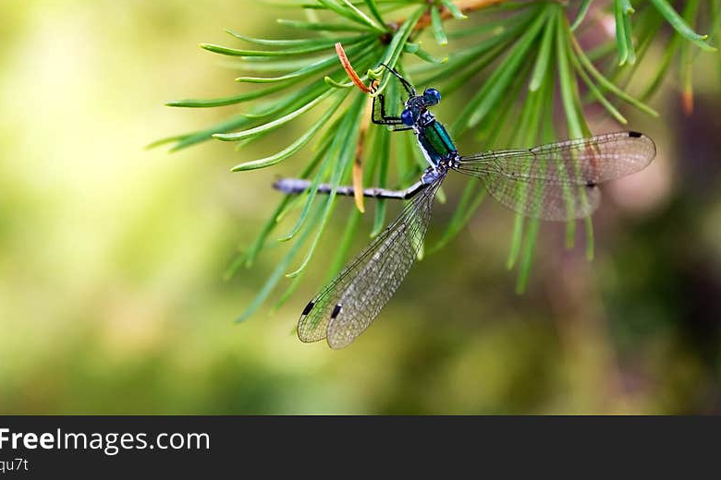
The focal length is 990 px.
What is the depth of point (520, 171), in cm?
10.8
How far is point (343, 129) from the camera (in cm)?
9.4
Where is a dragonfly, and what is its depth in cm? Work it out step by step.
Pixel: (498, 173)
Edges: (301, 314), (637, 131)
Size in the image = √((637 - 301)² + (314 - 131)²) = 383 px
Physical size ≈ 4.0 cm
Distance from the camera = focal length · physical size / size in the image = 990 · 4.0 / 383 = 10.3 cm
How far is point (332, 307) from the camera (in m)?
0.098
